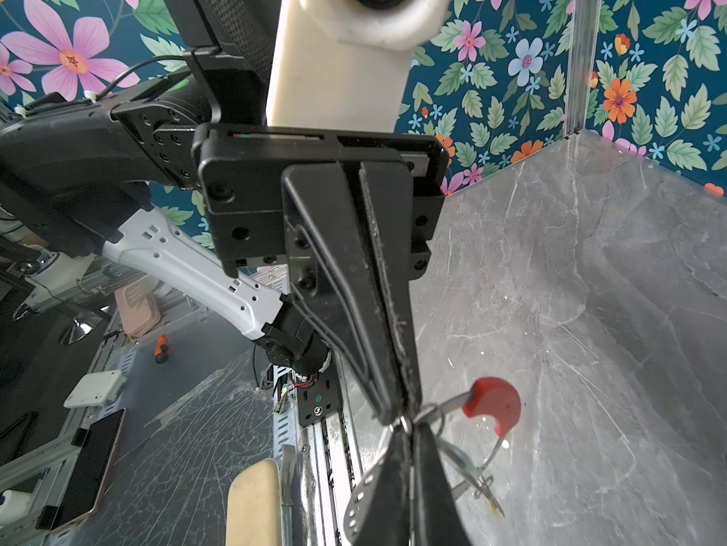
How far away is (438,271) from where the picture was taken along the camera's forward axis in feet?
1.930

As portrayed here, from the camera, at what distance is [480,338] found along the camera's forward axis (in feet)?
1.541

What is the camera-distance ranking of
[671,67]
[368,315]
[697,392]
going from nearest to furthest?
[368,315], [697,392], [671,67]

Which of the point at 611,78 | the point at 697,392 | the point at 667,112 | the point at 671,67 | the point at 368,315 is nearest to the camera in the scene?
the point at 368,315

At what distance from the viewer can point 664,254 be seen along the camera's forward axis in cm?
42.0

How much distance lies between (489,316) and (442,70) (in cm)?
48.2

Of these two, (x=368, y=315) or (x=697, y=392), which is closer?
(x=368, y=315)

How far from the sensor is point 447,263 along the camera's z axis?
0.591 meters

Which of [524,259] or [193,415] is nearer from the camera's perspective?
[524,259]

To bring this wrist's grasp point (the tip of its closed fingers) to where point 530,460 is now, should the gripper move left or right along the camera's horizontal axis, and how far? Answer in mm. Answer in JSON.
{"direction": "right", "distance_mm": 190}

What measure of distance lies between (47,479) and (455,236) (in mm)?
856

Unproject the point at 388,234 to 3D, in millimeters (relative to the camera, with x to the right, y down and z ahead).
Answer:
(10, -13, 105)

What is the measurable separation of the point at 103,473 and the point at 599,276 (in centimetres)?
87.6

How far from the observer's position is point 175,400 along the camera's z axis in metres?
0.648

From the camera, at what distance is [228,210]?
116 mm

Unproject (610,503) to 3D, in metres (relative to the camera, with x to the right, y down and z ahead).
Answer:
(0.266, 0.233, 0.299)

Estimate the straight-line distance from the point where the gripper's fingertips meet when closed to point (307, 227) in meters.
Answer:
0.070

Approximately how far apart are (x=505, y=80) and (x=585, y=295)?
48.5 centimetres

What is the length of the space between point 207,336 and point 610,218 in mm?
842

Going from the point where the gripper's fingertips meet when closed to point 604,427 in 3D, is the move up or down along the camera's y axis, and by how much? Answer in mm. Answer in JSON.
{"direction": "down", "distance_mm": 129}

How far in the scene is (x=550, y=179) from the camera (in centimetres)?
61.6

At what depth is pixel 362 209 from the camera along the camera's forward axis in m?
0.110

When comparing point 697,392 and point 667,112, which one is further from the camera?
point 667,112

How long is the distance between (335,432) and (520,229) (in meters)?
0.474

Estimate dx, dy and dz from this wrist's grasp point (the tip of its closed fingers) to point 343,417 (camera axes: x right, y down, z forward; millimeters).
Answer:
(-39, 160, 393)

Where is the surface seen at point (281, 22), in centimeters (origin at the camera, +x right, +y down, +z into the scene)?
(-2.2, -6.6, 8.9)

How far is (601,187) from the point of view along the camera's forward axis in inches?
21.59
